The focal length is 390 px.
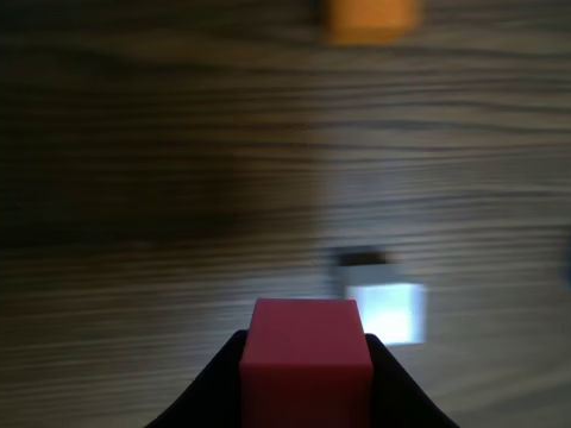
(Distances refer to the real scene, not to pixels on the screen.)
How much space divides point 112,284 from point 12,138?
7.0 centimetres

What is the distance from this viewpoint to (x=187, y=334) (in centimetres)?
17.5

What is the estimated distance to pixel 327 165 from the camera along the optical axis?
0.167m

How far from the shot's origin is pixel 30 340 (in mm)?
170

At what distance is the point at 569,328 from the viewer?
190 mm

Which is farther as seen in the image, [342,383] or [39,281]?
[39,281]

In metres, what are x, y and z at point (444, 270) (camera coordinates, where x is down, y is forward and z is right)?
(0.027, 0.179, 0.076)

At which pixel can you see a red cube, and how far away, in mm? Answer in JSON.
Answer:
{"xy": [307, 379], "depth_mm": 75}

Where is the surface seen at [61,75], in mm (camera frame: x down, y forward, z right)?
(-54, 153, -87)

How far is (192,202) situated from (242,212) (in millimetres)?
21

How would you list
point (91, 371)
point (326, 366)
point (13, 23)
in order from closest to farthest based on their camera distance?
point (326, 366), point (13, 23), point (91, 371)

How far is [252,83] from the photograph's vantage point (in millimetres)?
159

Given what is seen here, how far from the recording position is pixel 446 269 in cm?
17.9

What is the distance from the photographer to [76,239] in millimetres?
164

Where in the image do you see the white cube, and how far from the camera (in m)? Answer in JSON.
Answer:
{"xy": [391, 310], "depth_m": 0.152}

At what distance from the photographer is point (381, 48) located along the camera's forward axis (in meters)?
0.161

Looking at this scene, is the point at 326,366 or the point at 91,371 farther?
the point at 91,371

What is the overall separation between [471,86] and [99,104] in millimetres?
157

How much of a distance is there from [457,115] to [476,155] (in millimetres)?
20
